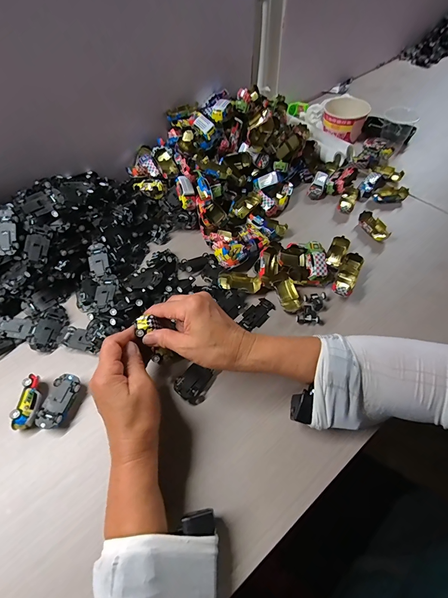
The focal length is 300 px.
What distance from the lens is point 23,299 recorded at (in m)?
0.453

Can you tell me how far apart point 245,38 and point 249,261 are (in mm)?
451

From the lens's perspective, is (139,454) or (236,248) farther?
(236,248)

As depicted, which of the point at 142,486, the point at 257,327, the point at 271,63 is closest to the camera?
the point at 142,486

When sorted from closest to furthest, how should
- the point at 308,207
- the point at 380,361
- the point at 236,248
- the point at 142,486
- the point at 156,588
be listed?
the point at 156,588 → the point at 142,486 → the point at 380,361 → the point at 236,248 → the point at 308,207

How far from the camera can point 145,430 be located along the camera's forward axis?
11.30 inches

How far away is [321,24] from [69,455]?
3.206 feet

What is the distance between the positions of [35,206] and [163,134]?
1.021ft

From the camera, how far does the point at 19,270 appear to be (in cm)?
43.3

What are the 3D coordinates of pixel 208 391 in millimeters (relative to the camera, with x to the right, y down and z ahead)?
(-19, 115, 375)

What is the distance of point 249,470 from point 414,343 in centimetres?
22.7

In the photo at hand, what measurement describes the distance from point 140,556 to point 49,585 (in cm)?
12.5

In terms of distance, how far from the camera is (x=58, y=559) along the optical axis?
0.292 metres

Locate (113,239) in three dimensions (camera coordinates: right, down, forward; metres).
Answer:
(-0.182, -0.098, 0.494)

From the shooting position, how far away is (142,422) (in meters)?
0.287

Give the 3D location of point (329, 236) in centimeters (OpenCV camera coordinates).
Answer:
(18.6, -11.0, 53.1)

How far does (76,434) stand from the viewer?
1.171ft

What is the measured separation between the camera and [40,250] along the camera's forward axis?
1.423 feet

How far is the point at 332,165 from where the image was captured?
1.967 feet

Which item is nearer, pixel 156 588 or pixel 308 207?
pixel 156 588

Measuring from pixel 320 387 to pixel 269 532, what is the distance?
152 mm

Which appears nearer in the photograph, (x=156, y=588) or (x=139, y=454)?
(x=156, y=588)

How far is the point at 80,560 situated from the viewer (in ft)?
0.954
